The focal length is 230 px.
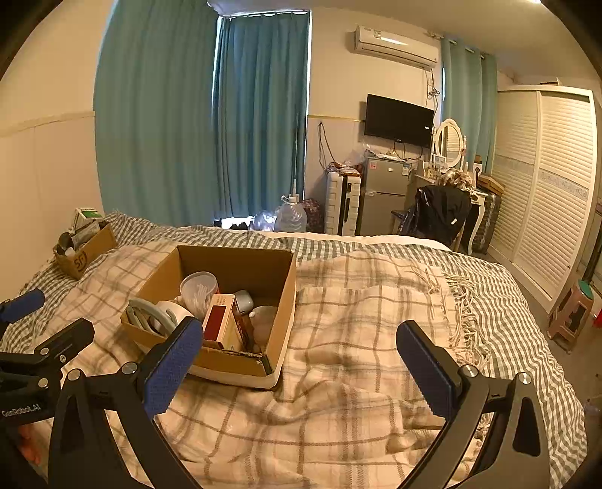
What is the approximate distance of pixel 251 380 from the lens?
0.811 ft

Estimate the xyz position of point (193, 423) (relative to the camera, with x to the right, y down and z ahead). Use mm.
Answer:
(-137, 219, 213)

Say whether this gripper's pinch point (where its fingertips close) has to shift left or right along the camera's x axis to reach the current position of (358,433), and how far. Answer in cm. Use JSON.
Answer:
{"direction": "right", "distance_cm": 6.3}

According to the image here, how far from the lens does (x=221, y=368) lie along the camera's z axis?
0.23m

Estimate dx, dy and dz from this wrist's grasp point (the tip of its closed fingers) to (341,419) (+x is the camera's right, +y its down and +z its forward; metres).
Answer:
(0.045, 0.150, 0.078)

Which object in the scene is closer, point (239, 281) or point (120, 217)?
point (239, 281)

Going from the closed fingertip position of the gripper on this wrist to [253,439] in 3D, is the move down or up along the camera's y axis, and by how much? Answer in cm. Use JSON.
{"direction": "down", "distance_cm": 17.9}

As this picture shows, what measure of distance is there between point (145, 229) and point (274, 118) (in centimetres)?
189.9

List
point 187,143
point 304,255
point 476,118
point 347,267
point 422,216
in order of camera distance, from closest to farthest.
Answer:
point 347,267
point 304,255
point 422,216
point 187,143
point 476,118

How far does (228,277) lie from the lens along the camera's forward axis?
401mm

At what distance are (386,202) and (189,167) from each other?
5.717 ft

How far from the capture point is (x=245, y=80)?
1.85 m

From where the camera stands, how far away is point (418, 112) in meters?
1.83

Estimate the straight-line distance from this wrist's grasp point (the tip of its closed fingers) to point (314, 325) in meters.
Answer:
0.25

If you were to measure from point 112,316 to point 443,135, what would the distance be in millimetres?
2772

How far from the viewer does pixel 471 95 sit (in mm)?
1605

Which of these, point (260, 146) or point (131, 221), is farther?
point (260, 146)

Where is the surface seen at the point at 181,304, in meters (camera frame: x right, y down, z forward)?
(-0.200, 0.088, 0.345)

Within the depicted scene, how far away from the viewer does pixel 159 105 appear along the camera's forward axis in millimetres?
1069

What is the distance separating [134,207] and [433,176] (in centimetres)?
249.0

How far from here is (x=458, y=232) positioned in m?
1.21

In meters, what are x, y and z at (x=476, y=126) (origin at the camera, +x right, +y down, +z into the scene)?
(1.976, -1.412, 1.758)

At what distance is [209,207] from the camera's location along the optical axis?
2194mm

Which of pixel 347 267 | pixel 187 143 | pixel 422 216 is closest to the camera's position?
pixel 347 267

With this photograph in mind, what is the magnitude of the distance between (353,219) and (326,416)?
75.94 inches

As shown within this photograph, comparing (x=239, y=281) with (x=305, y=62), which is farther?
(x=305, y=62)

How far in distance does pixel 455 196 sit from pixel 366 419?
4.598 feet
